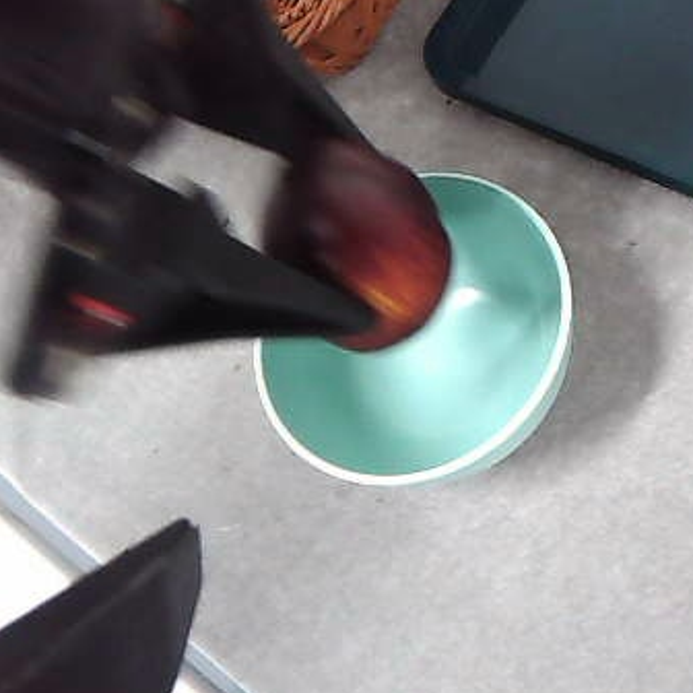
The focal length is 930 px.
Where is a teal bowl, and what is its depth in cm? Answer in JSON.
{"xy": [438, 407], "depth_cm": 36.5}
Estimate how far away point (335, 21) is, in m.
0.407
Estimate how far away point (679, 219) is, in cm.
37.2
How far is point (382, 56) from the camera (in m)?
0.456
